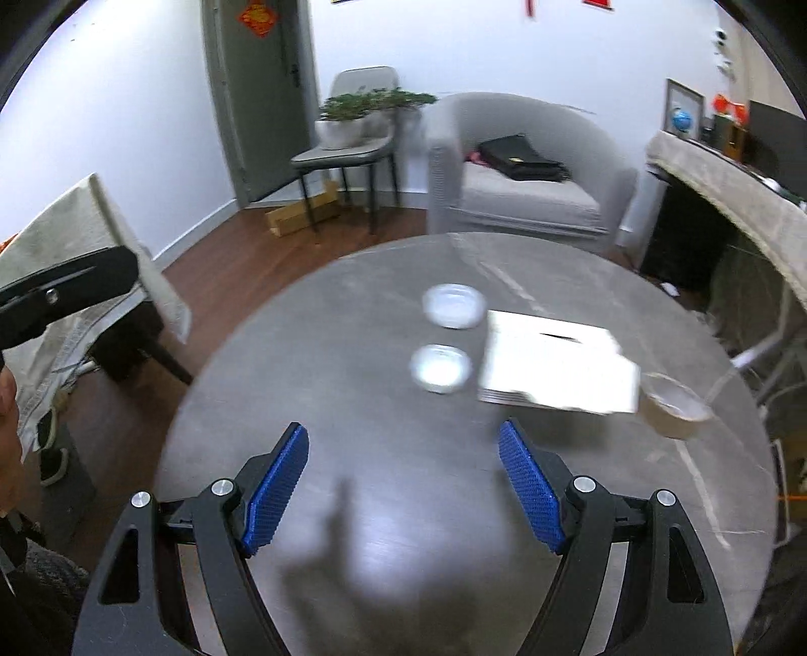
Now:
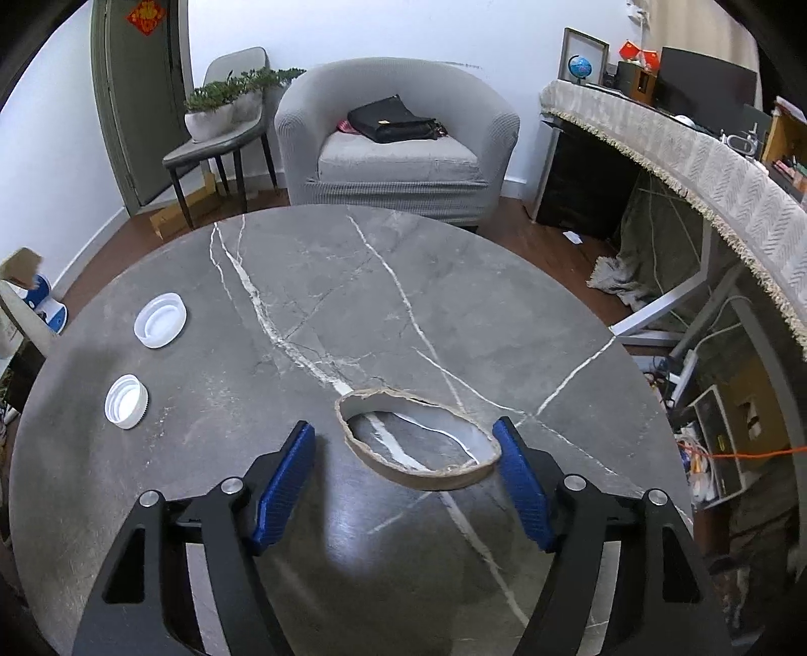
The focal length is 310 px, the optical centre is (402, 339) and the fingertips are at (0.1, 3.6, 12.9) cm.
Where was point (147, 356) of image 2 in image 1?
[440, 333]
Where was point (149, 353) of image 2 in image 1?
[441, 330]
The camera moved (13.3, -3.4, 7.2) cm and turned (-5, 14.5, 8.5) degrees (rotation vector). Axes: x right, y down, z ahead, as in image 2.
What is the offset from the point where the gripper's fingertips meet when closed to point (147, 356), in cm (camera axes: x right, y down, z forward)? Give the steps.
In image 1: (440, 333)
Lens distortion: too large to triangulate
Estimated depth ≈ 14.6 cm
Right of the camera ≈ -16.2 cm
Down from the camera ≈ 1.1 cm
Offset = (right, down, depth) - fingertips = (-16.2, 1.1, 14.6) - (0.1, 3.6, 12.9) = (-16.3, -2.5, 1.7) cm
Would closing now pinch that exact spot? no
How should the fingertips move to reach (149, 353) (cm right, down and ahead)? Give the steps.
In image 1: (441, 330)
Lens distortion: too large to triangulate
Estimated depth ≈ 14.8 cm
Right of the camera ≈ -16.2 cm
Down from the camera ≈ 0.9 cm
Offset = (right, down, depth) - fingertips = (-16.2, 0.9, 14.8) - (0.1, 3.6, 12.9) = (-16.3, -2.7, 1.9) cm
Would closing now pinch that exact spot? no
